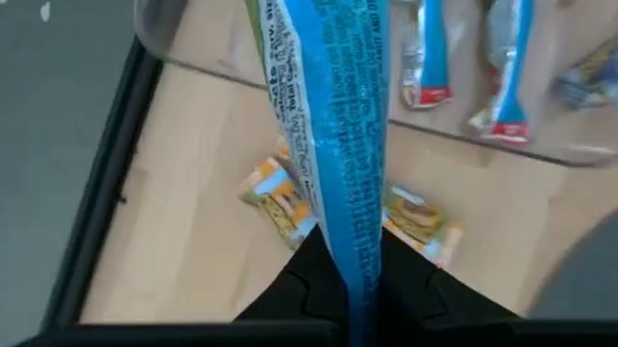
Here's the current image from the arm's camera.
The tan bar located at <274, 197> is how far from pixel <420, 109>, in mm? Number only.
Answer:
124
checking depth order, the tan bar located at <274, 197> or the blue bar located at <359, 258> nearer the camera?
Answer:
blue bar
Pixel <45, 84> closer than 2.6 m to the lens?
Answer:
Yes.
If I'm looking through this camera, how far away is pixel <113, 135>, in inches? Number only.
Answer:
13.4
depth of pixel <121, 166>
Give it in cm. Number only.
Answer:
34.4
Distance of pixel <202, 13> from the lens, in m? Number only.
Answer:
0.331
